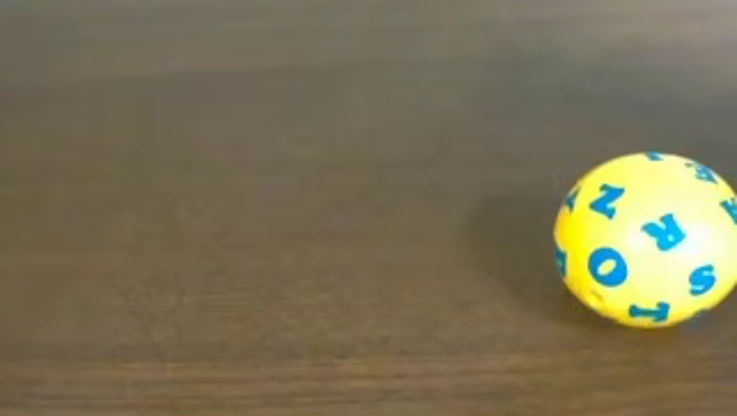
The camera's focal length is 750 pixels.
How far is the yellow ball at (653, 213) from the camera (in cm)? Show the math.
True span ~ 6.3 cm
Opposite edges: (653, 152), (653, 327)
Span in pixels = 327 - 152 = 175 px
Distance = focal length * true span / span in pixels = 750 * 6.3 / 175 = 27.0 cm
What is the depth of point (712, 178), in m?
0.260
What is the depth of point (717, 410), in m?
0.260
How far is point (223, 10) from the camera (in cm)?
55.4
